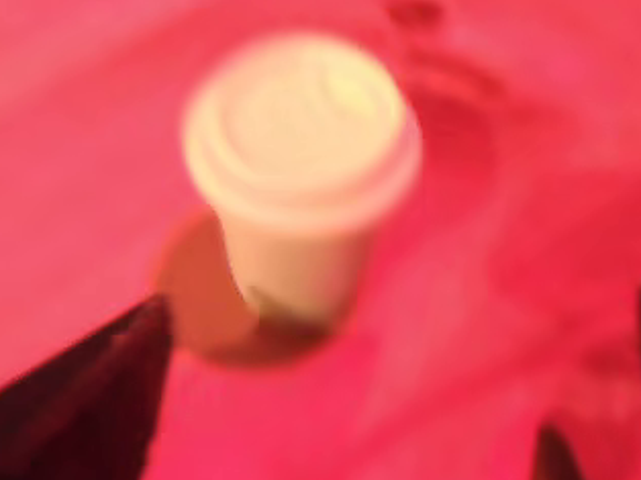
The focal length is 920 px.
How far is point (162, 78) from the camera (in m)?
0.205
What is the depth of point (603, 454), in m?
0.152
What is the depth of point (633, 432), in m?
0.155
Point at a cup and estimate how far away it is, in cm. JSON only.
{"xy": [301, 137], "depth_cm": 13.5}
